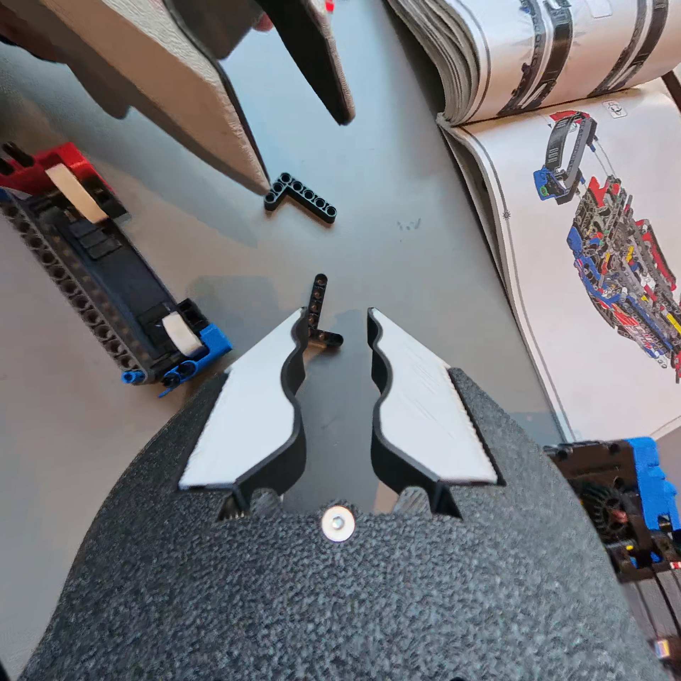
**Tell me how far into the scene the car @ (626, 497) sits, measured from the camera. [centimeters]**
Approx. 13.9 centimeters

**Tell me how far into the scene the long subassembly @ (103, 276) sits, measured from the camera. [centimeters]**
Approx. 14.5 centimeters

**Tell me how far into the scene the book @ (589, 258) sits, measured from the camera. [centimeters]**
Approx. 20.6 centimeters

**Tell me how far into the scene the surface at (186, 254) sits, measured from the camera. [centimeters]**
Approx. 15.8 centimeters

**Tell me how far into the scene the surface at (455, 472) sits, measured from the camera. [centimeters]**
Approx. 6.4 centimeters

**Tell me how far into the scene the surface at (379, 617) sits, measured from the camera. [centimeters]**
Approx. 4.1 centimeters

